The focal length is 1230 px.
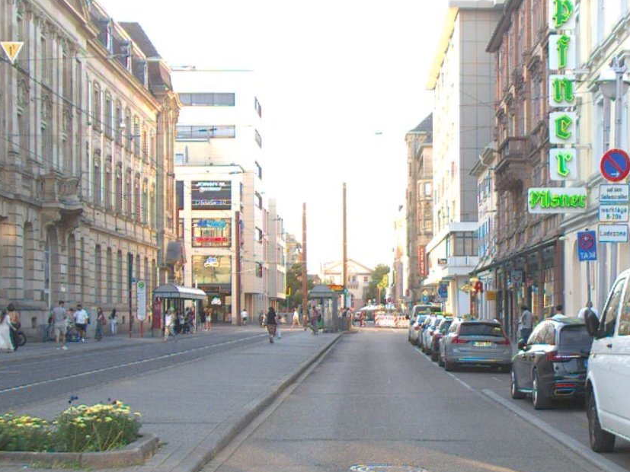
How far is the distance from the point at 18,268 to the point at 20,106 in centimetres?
760

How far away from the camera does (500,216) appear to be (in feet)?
220

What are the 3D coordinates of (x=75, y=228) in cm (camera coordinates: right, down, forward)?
(-1295, -37, 6807)

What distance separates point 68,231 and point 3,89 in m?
10.3

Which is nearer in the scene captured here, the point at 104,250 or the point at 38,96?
the point at 38,96

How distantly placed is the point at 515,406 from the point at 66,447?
31.0ft

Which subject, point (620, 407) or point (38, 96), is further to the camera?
point (38, 96)

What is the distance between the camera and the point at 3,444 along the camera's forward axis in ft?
39.7

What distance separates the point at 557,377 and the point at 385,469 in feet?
25.0

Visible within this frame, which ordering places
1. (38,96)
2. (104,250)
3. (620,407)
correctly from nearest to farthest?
(620,407)
(38,96)
(104,250)

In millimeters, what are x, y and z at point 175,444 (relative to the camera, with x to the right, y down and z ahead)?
(-1448, 2069, 12823)

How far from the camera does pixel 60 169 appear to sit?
65.6 meters

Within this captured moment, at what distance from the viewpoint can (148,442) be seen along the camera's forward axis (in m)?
12.3

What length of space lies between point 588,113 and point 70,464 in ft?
104

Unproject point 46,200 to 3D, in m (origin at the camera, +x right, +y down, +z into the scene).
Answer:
(-12.97, -1.59, 60.75)

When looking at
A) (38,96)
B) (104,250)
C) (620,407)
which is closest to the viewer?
(620,407)

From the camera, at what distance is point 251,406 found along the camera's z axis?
17.3 metres

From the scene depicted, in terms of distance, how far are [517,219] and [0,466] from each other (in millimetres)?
48841

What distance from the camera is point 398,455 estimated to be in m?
12.7

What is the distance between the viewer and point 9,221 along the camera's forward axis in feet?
186

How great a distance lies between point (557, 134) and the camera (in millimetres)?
40162

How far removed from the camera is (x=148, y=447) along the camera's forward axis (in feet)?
40.2

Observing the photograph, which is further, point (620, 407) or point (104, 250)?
point (104, 250)
